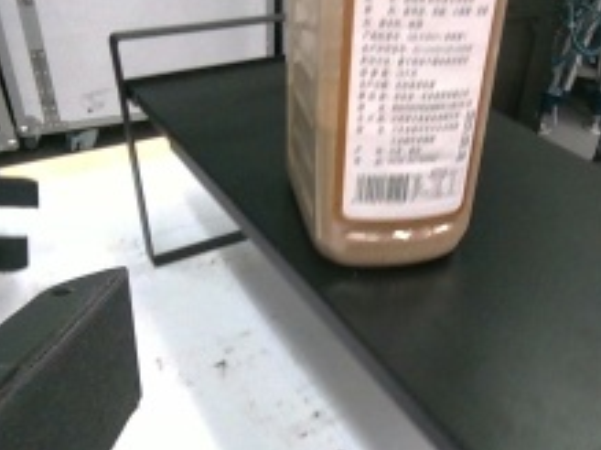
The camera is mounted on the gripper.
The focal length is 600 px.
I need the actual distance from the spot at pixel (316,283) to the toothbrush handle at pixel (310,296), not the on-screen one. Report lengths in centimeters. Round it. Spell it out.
no toothbrush handle in this image
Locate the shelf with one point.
(528,273)
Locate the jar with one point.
(385,97)
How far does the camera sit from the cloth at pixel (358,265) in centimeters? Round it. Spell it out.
no cloth in view
